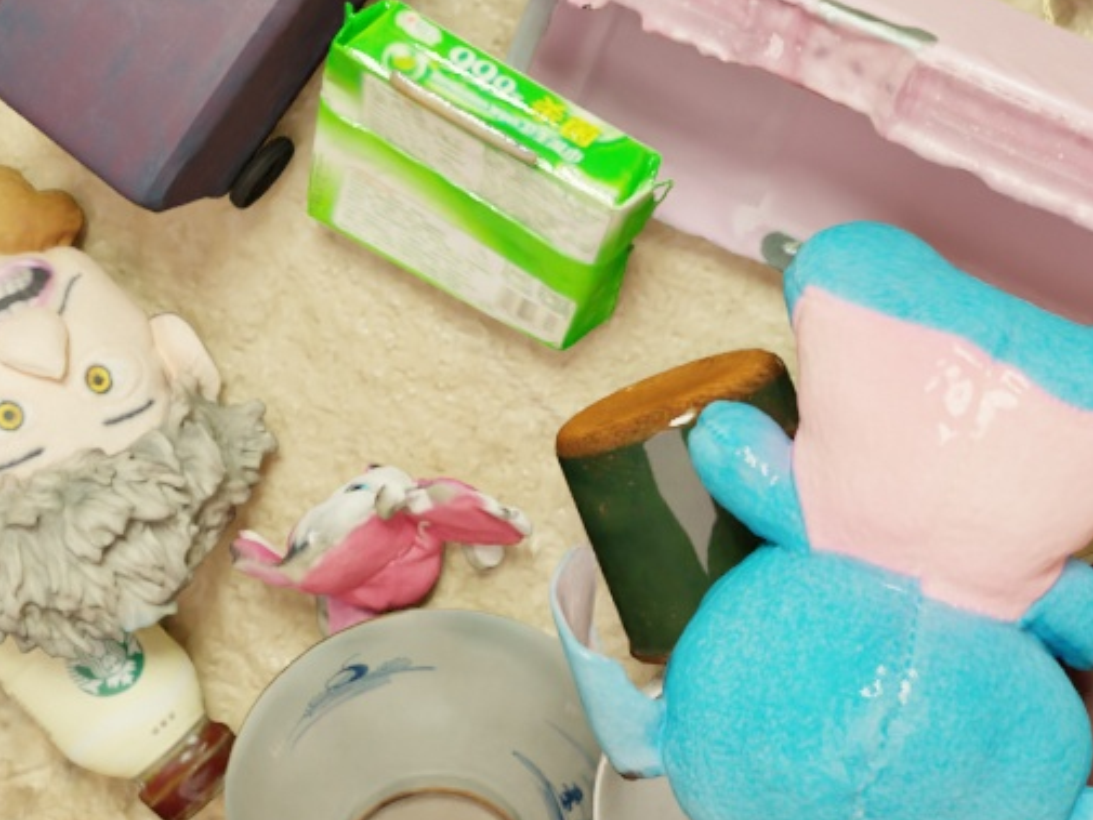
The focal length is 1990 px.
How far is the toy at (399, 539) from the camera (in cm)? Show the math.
Edges: (233, 549), (529, 526)
True size ≈ 10.5 cm
Size in pixels = √((529 - 233)² + (549 - 526)²) = 297 px
Distance = focal length · true size / size in pixels = 1990 · 10.5 / 297 = 70.4 cm
